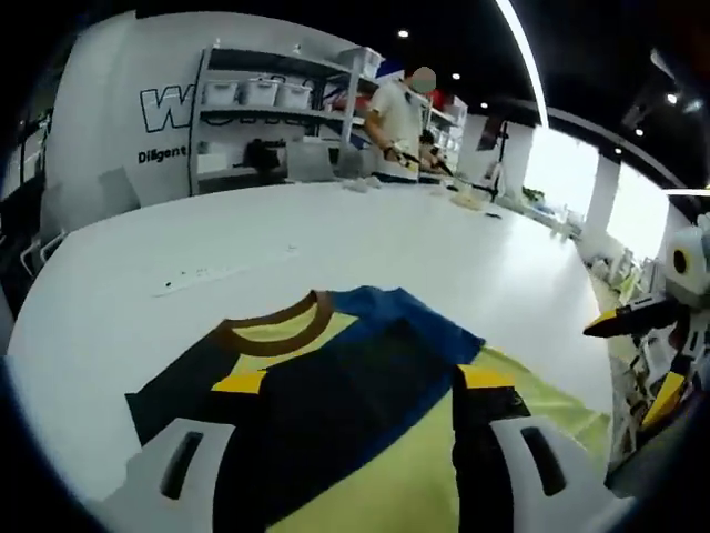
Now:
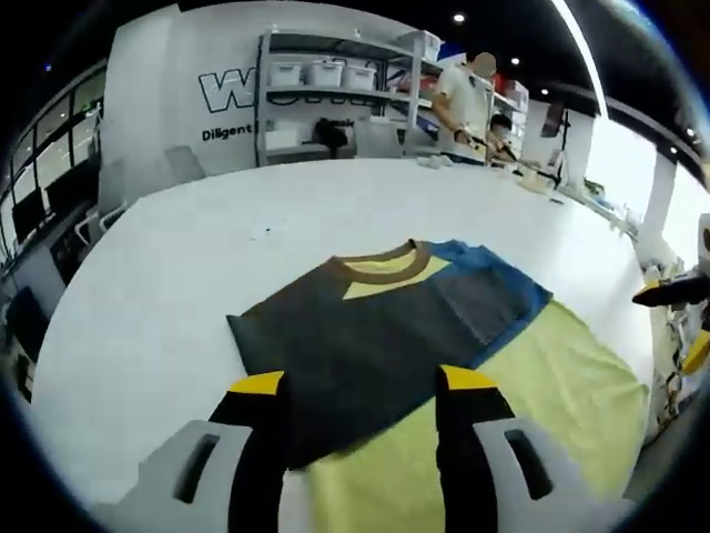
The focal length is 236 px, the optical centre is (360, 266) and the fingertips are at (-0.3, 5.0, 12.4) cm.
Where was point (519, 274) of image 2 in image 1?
[442, 323]
